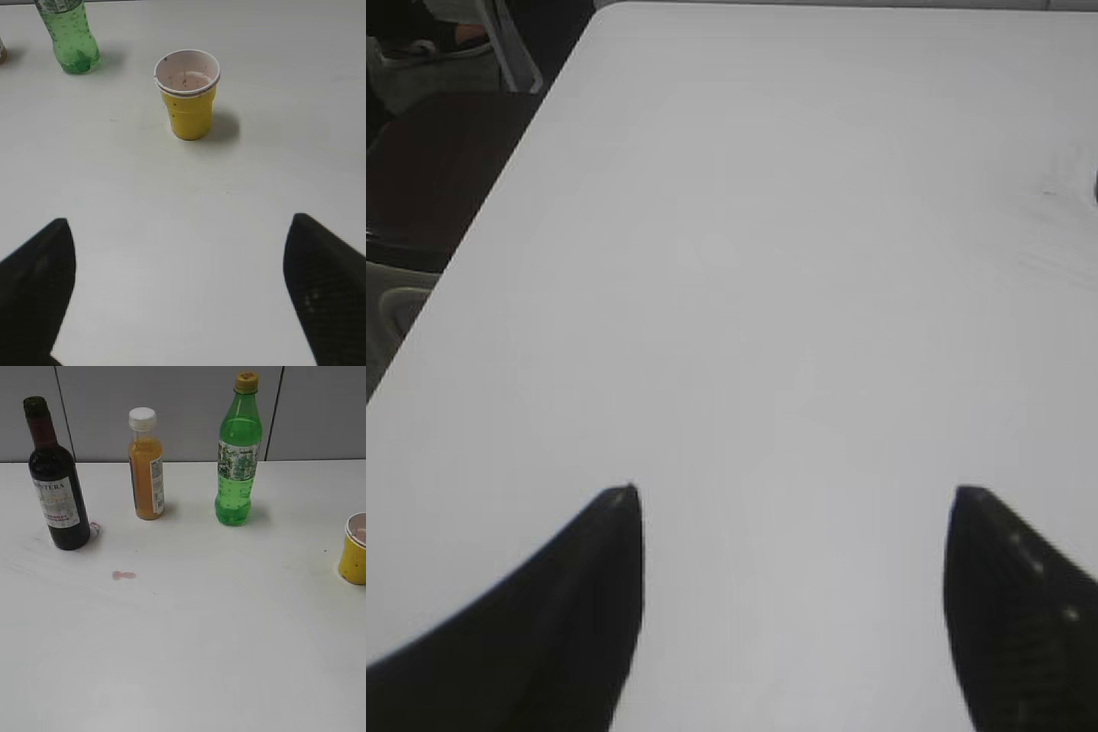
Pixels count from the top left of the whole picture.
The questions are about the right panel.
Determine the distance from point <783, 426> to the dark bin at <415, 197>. About 64 cm apart.
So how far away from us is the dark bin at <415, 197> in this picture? Depth: 85 cm.
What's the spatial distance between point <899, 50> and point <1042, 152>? 16 cm
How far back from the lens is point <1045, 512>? About 33 cm from the camera.
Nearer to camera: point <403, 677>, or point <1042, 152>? Going with point <403, 677>.
